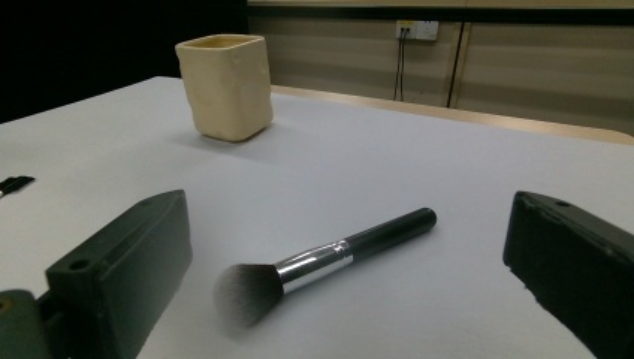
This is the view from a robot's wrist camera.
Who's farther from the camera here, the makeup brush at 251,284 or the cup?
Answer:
the cup
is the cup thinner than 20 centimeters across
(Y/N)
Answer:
Y
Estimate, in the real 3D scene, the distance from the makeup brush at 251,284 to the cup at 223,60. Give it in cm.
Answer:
around 24.1 centimeters
